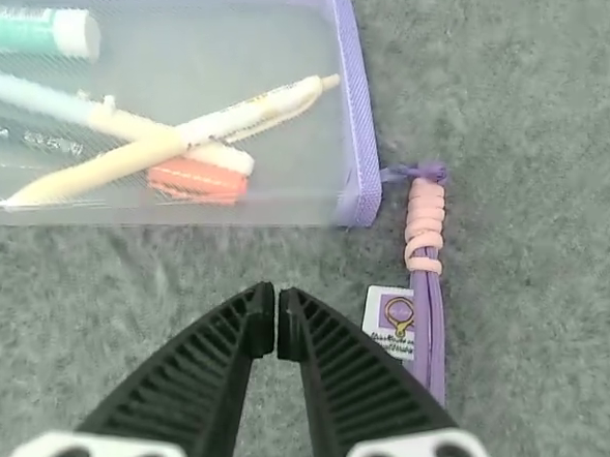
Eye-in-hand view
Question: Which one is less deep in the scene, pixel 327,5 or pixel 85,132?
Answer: Pixel 85,132.

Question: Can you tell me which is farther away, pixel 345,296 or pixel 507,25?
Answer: Pixel 507,25.

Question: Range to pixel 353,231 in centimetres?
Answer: 20.6 centimetres.

